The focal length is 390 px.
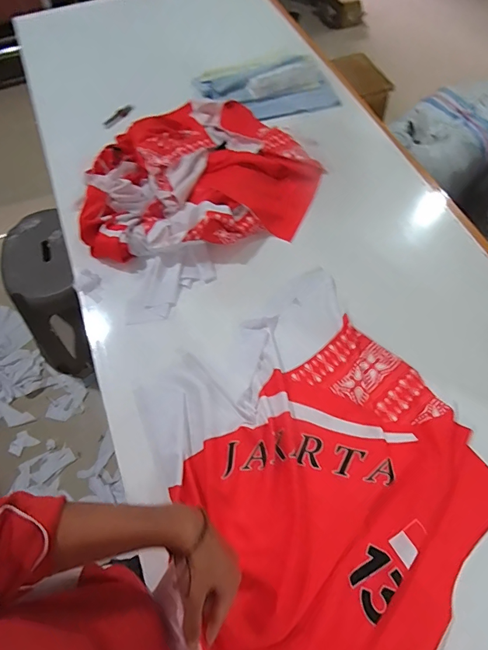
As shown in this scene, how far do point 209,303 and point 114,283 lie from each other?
7.75 inches

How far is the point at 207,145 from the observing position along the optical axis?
0.840 meters

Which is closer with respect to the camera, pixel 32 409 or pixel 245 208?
pixel 245 208

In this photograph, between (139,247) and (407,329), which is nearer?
(407,329)

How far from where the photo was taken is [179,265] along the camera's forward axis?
764mm

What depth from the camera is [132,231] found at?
776 millimetres

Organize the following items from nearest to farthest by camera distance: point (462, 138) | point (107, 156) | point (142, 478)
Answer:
point (142, 478), point (107, 156), point (462, 138)

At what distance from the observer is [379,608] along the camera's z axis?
50.7cm

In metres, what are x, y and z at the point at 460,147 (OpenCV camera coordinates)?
(0.642, -0.526, 1.164)

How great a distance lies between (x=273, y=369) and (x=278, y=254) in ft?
0.779

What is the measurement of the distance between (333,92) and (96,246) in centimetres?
70.0

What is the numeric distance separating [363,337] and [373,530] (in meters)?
0.305

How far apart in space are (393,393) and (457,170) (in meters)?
0.878

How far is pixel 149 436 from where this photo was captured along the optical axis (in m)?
0.633

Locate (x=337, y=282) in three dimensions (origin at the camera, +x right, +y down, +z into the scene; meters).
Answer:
(0.171, -0.079, 0.721)

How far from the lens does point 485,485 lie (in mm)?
586

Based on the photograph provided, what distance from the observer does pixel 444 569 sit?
0.529 meters

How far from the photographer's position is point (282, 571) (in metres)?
0.533

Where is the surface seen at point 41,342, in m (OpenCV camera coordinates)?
(-0.714, 0.063, 1.380)

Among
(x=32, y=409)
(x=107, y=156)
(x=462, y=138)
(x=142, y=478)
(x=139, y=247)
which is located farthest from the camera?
(x=32, y=409)

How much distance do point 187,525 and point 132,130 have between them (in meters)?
0.825

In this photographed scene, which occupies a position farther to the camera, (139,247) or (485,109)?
(485,109)

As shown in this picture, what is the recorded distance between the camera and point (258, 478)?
1.957 ft
